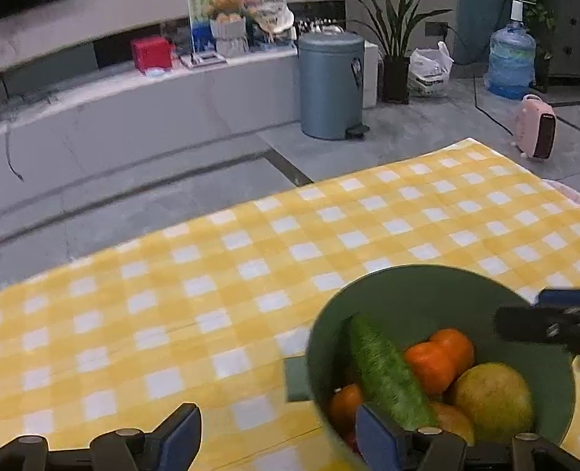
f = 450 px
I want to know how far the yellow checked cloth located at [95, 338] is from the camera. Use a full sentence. The camera sees the yellow checked cloth located at [95, 338] at a depth of 16.2 inches.
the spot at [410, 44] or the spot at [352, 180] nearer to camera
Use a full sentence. Comparing the spot at [410, 44] with the spot at [352, 180], the nearer to the camera is the spot at [352, 180].
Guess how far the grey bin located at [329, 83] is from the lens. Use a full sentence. The range from the camera to the grey bin located at [329, 83] is 63.1 inches.
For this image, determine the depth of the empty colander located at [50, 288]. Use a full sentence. I'd need a view that shows the empty colander, and this one doesn't.
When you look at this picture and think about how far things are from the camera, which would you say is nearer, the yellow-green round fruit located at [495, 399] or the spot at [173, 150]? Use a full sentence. In the comparison between the yellow-green round fruit located at [495, 399] and the spot at [173, 150], the closer to the camera is the yellow-green round fruit located at [495, 399].
